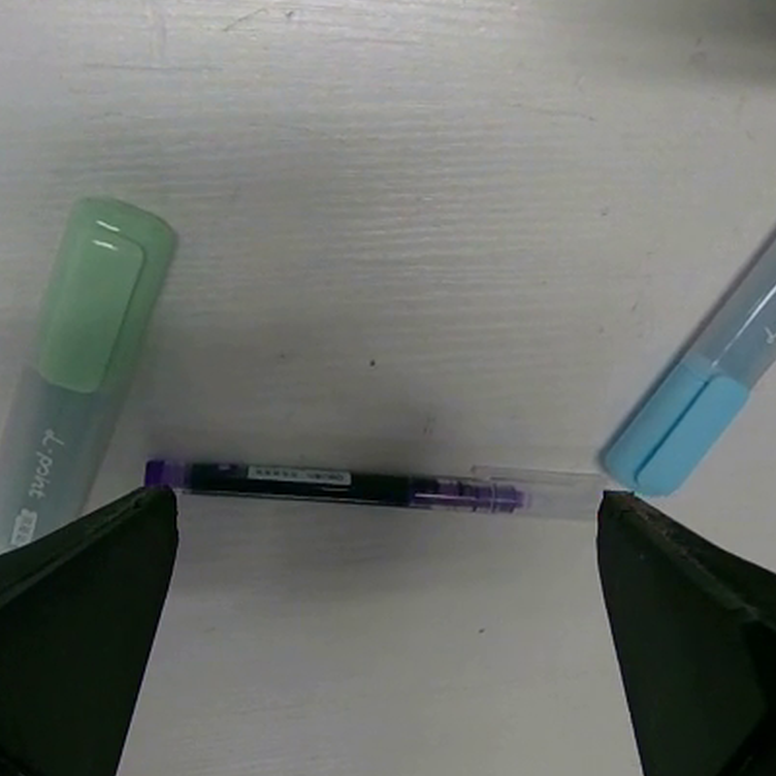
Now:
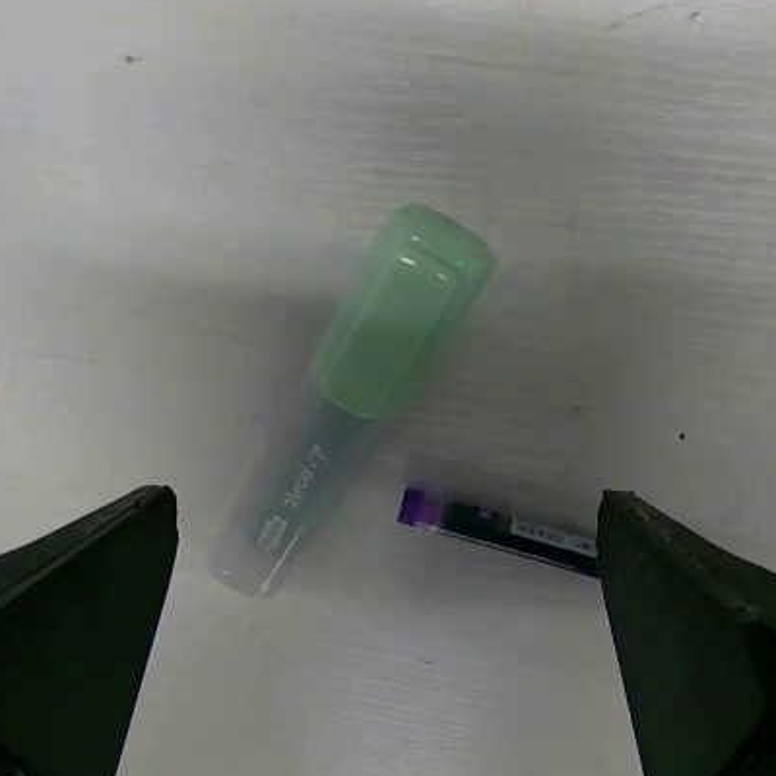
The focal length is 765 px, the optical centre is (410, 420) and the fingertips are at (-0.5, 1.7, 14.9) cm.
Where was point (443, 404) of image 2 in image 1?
[163, 374]
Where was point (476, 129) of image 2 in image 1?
[134, 124]
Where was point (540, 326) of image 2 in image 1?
[230, 288]
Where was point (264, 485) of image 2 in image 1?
[6, 484]
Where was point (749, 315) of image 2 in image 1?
[395, 250]
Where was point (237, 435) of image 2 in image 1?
out of view
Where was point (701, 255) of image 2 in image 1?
[344, 206]
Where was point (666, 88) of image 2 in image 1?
[283, 74]
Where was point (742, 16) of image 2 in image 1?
[326, 13]
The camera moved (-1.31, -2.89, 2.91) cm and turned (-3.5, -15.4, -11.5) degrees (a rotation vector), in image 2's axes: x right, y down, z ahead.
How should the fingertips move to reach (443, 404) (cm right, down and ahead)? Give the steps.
Same point in image 1: (163, 374)
Lens distortion: small
With the camera's turn undone = (163, 374) rotated by (3.5, 15.4, 11.5) degrees = (392, 304)
Shift in y = 304 - 404 = -100 px
Pixels from centre = 304 - 420 = -116 px
Depth = (focal length * move down - pixels from centre * move ahead) / shift = (765 * (-2.89) - (-116) * 2.91) / (-100) = (-2210.85 - (-337.56)) / (-100) = -1873.29 / (-100) = 18.7 cm
Right of the camera = (x - centre x) * depth / focal length = (443 - 410) * 18.7 / 765 = 0.8 cm
Down from the camera = (y - centre y) * depth / focal length = (404 - 420) * 18.7 / 765 = -0.4 cm
Offset = (right, down, depth) - fingertips = (0.8, -0.4, 18.7) - (-0.5, 1.7, 14.9) = (1.3, -2.1, 3.8) cm
Between the fingers? no
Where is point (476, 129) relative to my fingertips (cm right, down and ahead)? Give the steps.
Same point in image 1: (134, 124)
Lens distortion: small
With the camera's turn undone = (134, 124) rotated by (3.5, 15.4, 11.5) degrees = (412, 56)
Shift in y = 56 - 129 = -73 px
Pixels from centre = 56 - 420 = -364 px
Depth = (focal length * move down - pixels from centre * move ahead) / shift = (765 * (-2.89) - (-364) * 2.91) / (-73) = (-2210.85 - (-1059.24)) / (-73) = -1151.61 / (-73) = 15.8 cm
Right of the camera = (x - centre x) * depth / focal length = (476 - 410) * 15.8 / 765 = 1.4 cm
Down from the camera = (y - centre y) * depth / focal length = (129 - 420) * 15.8 / 765 = -6.0 cm
Offset = (right, down, depth) - fingertips = (1.4, -6.0, 15.8) - (-0.5, 1.7, 14.9) = (1.9, -7.7, 0.9) cm
Between the fingers? no
